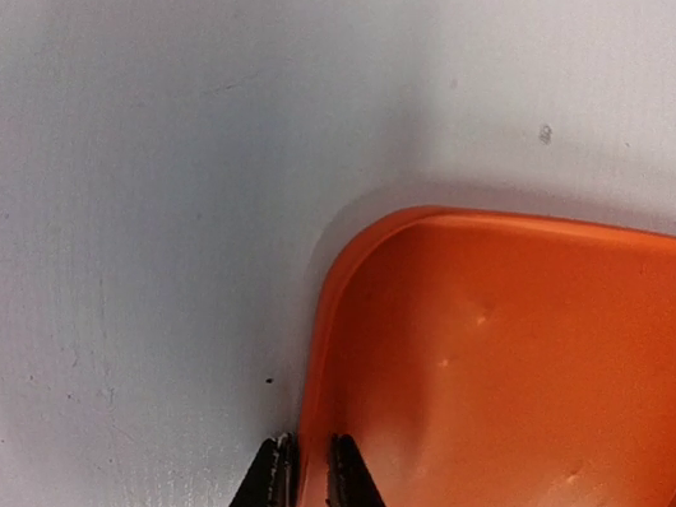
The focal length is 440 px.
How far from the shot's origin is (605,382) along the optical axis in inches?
4.04

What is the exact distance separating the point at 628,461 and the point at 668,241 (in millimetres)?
75

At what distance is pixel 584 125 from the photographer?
0.299 feet

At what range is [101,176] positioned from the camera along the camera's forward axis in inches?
2.99

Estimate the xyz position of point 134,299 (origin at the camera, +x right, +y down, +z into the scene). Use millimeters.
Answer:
(-42, 10, 83)

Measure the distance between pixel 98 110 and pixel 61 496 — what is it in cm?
10.3

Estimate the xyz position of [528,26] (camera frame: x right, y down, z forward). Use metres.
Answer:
(0.044, -0.051, 0.083)

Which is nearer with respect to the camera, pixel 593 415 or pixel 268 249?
pixel 268 249

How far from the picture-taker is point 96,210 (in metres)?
0.08

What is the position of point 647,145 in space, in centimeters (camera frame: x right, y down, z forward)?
(8.5, -2.8, 9.6)

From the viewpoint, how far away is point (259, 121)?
0.260ft

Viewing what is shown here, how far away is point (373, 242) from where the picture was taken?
0.283 feet

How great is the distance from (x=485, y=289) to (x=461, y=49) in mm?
52

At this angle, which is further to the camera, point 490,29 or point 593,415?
point 593,415

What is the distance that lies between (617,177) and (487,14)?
0.175ft

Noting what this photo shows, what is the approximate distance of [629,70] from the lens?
90 mm

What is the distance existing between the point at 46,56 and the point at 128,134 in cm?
2.6

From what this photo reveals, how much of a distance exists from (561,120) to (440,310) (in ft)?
0.17

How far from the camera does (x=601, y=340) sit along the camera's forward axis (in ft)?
0.33

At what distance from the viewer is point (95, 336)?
8.3 cm
